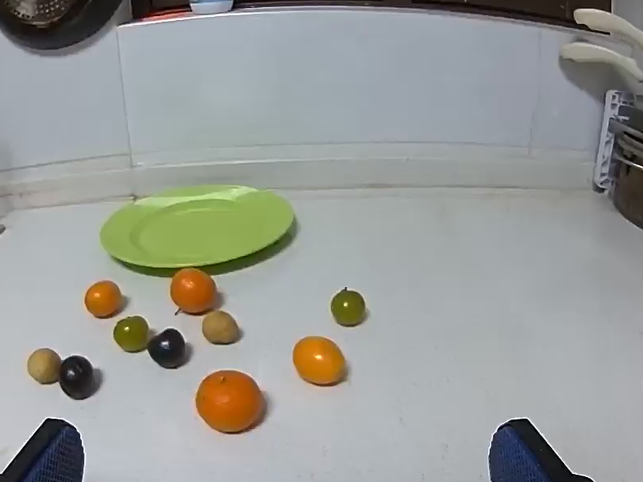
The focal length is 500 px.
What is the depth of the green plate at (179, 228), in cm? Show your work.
Real span ≈ 21.8 cm
Edges: (101, 236), (293, 216)
Span in pixels = √((293 - 101)² + (236 - 216)²) = 193 px
Distance = focal length · real span / span in pixels = 500 · 21.8 / 193 = 56.5 cm
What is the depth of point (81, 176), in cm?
66.3
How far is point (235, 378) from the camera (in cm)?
30.0
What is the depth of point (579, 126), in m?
0.64
